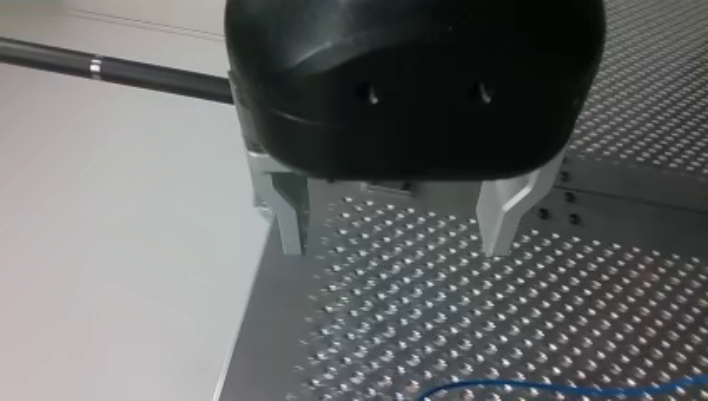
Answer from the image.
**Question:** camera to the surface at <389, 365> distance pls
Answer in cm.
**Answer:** Approximately 37.3 cm.

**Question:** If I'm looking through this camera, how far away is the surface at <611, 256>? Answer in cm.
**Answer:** Approximately 47.5 cm.

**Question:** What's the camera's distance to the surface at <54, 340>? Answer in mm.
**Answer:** Approximately 361 mm.

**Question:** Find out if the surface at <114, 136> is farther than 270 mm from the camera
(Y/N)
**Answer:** Y.

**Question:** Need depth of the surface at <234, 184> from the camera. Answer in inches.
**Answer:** Approximately 19.2 in.

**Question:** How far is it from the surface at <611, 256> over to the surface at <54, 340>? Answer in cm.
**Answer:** Approximately 46.9 cm.

